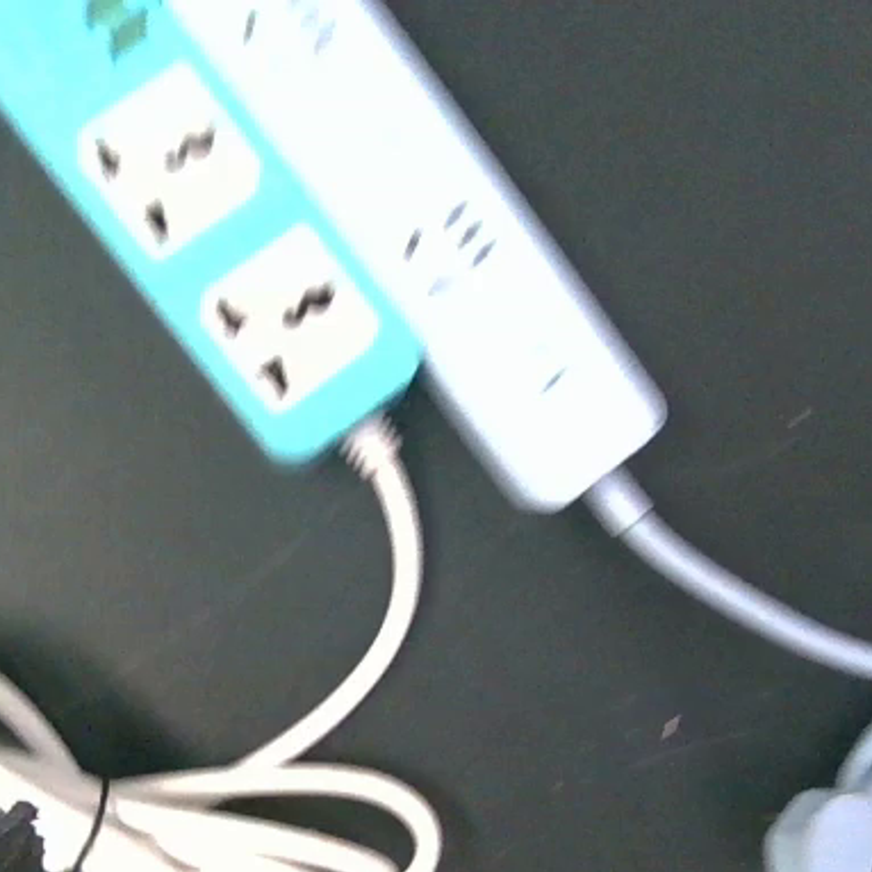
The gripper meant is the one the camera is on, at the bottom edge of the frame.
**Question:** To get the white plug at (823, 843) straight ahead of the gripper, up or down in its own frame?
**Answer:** down

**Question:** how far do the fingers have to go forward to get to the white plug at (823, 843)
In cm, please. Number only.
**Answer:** 11.9

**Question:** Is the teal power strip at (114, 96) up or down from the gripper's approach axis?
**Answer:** up

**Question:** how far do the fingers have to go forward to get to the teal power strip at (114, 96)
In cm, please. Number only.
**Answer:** 17.5

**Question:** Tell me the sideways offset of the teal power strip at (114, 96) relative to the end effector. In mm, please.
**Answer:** left by 86

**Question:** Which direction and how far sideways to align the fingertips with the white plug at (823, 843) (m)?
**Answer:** right by 0.104

